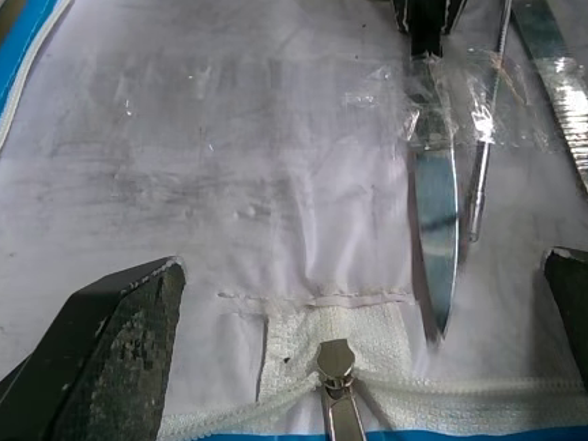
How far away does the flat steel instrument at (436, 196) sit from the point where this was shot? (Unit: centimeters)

11 centimeters.

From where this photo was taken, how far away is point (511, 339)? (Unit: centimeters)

9 centimeters.

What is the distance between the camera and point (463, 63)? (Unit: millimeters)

140 millimeters.

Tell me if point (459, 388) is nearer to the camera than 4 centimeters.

No.

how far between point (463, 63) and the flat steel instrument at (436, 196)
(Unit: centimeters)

5 centimeters.

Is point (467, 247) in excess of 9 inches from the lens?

No.

